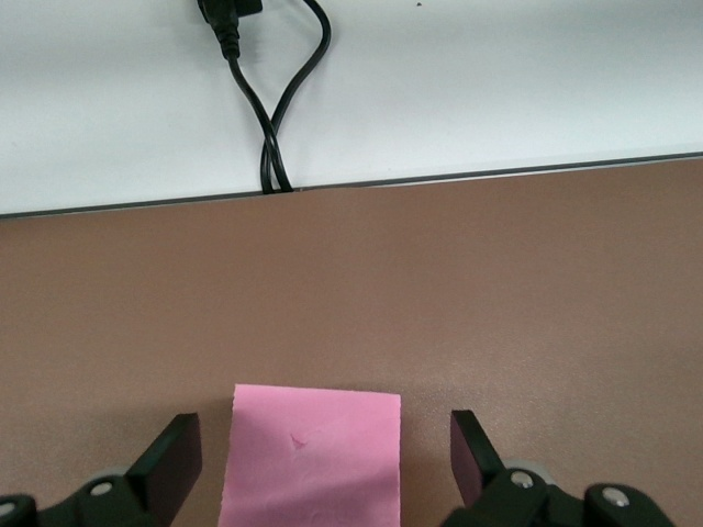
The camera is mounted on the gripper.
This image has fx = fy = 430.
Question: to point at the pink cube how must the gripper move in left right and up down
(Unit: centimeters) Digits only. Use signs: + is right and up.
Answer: [-0.4, -0.9]

